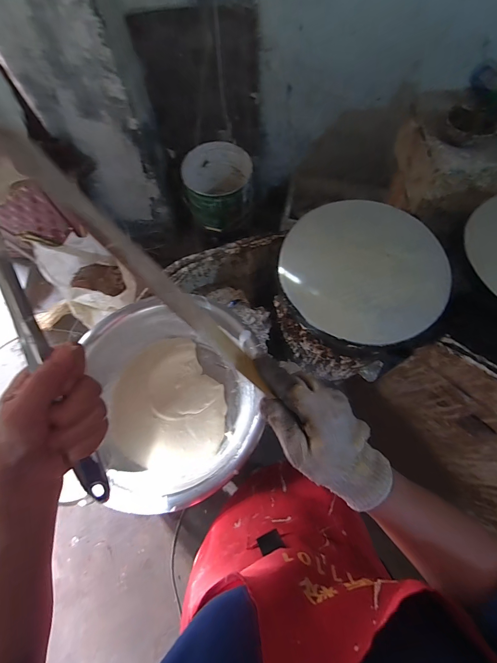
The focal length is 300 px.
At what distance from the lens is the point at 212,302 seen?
805 millimetres

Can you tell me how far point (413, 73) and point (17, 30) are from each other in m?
1.41

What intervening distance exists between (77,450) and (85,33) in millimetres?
1310

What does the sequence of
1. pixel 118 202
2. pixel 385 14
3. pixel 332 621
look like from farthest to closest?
pixel 118 202
pixel 385 14
pixel 332 621

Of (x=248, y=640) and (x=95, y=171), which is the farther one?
(x=95, y=171)

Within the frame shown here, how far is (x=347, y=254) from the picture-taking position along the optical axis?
0.72 metres

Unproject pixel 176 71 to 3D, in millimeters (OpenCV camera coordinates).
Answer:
(-293, -1054, 1232)

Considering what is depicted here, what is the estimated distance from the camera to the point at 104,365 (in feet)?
2.74

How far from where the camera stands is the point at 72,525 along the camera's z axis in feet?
4.35

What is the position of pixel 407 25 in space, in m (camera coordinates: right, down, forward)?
(0.571, -1.102, 1.094)

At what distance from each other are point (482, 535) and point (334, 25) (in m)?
1.57

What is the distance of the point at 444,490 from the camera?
4.523 ft

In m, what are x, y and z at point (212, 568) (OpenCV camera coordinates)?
(-0.054, 0.353, 0.452)

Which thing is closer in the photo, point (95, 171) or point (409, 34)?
point (409, 34)

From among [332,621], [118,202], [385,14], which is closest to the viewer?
[332,621]

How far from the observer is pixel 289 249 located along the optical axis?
0.74 metres

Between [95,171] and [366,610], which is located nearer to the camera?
[366,610]

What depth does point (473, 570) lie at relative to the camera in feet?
0.89

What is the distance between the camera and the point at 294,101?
1356mm

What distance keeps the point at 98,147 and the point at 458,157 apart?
1.35 metres

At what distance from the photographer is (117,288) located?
1235 millimetres

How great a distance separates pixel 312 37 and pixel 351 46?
16.3 cm

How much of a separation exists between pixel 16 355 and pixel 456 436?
213.6cm
